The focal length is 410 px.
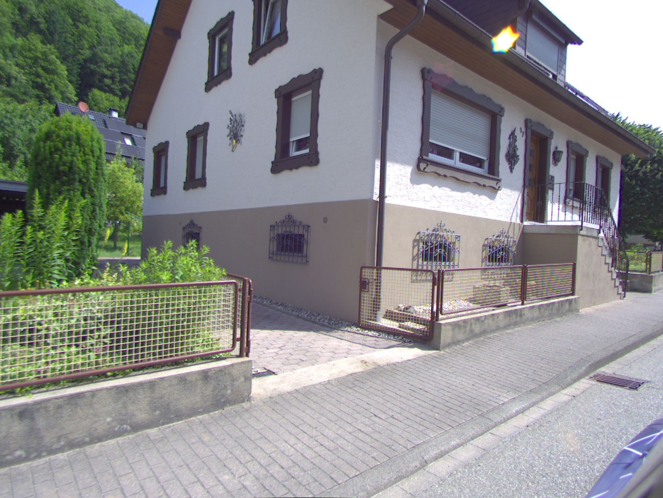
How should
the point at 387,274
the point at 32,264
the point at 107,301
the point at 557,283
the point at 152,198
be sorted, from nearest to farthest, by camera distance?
the point at 107,301 < the point at 32,264 < the point at 387,274 < the point at 557,283 < the point at 152,198

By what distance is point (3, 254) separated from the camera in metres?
3.80

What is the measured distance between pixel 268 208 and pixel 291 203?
76 cm

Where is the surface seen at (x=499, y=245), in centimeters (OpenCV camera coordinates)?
(347, -8, 874)

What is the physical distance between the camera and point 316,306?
7149mm

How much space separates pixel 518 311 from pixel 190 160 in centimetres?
912

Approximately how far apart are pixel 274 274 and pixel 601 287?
743cm

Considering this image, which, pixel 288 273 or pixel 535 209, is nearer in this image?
pixel 288 273

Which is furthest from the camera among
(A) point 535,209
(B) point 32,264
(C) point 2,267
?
(A) point 535,209

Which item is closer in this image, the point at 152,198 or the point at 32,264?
the point at 32,264

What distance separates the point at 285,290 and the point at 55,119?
4.57m

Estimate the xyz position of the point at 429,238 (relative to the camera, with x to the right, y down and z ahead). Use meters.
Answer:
(1.68, -0.18, 7.23)

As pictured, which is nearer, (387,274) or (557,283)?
(387,274)

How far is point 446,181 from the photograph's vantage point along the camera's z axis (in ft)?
24.8

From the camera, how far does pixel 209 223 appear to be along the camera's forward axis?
10.4 meters

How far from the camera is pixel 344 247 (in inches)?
260

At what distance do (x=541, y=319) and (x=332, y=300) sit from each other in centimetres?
372

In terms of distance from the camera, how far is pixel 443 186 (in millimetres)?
7493

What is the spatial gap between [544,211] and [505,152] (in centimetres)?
237

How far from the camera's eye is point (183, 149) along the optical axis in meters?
12.0

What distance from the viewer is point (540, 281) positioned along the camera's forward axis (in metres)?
7.61

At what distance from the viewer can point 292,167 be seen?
7684 mm

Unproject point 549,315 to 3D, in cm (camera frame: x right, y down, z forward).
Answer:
(390, 115, 767)
